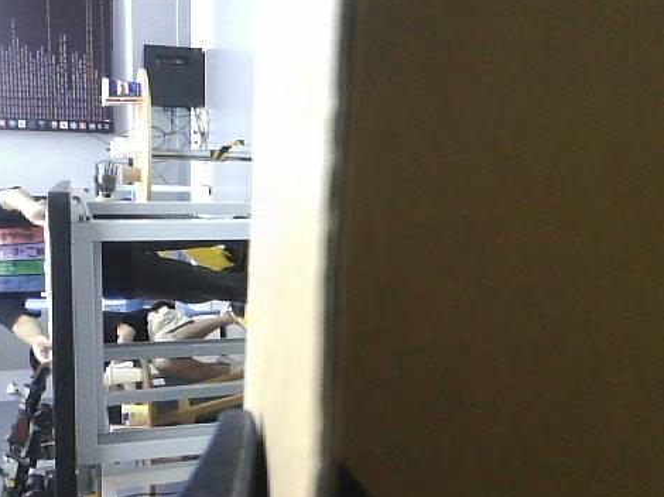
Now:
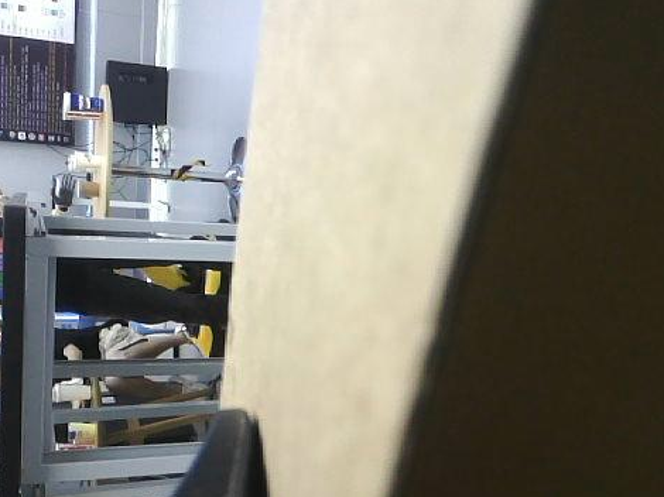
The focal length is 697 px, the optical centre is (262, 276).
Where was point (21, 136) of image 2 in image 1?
[63, 125]
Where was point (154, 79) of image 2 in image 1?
[190, 61]
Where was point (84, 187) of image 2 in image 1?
[126, 172]
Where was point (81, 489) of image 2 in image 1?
[136, 469]
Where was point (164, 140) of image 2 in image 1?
[203, 122]
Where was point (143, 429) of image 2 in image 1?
[194, 409]
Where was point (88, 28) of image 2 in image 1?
[123, 14]
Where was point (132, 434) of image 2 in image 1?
[183, 414]
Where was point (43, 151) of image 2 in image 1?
[85, 139]
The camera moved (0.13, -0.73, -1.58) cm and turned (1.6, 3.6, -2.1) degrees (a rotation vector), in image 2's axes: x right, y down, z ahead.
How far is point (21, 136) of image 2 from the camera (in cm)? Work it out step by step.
Same point in image 1: (63, 125)
Lens distortion: small
Without the rotation = (63, 125) rotated by (-1.6, -3.6, 2.1) degrees = (21, 134)
Parallax in y = 134 - 136 = -2 px, too small to triangulate
Estimated depth ≈ 536.1 cm
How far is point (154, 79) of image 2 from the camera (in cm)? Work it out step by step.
Same point in image 1: (190, 61)
Lens distortion: small
Without the rotation = (190, 61) rotated by (-1.6, -3.6, 2.1) degrees = (154, 77)
Parallax in y = 77 - 79 = -2 px, too small to triangulate
Estimated depth ≈ 549.5 cm
